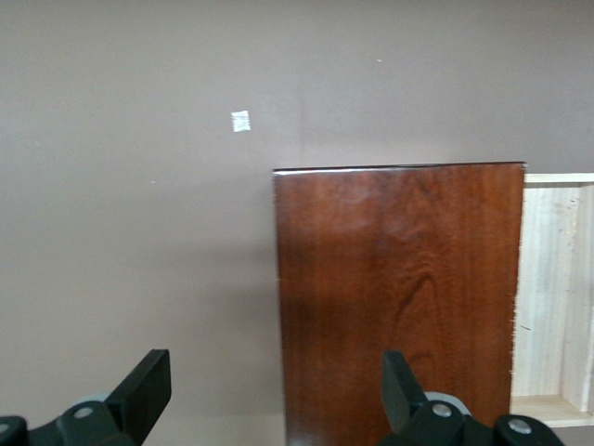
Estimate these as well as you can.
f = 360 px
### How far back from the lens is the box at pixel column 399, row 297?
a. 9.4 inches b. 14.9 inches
b. 14.9 inches

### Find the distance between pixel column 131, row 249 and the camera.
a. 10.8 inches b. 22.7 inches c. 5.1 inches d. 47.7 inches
b. 22.7 inches

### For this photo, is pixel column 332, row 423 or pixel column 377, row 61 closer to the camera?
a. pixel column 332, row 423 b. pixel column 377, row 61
a. pixel column 332, row 423

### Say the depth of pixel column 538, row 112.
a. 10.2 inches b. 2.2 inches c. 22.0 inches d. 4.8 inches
c. 22.0 inches

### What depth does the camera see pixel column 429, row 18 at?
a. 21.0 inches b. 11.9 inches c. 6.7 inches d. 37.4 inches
a. 21.0 inches

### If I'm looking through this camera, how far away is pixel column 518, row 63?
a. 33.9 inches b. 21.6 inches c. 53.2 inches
b. 21.6 inches

